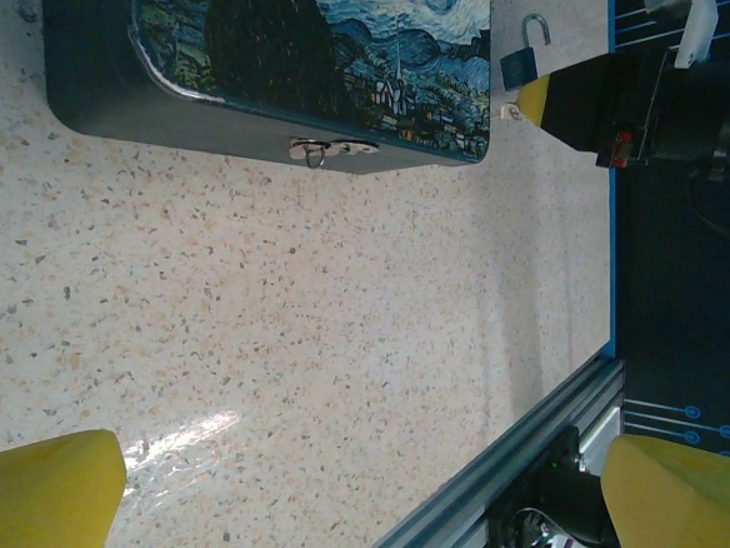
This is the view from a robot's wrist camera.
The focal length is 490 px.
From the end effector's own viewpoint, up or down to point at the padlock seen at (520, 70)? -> up
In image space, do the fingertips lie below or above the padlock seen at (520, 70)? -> below
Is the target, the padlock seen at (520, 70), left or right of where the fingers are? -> right
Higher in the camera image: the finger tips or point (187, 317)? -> point (187, 317)
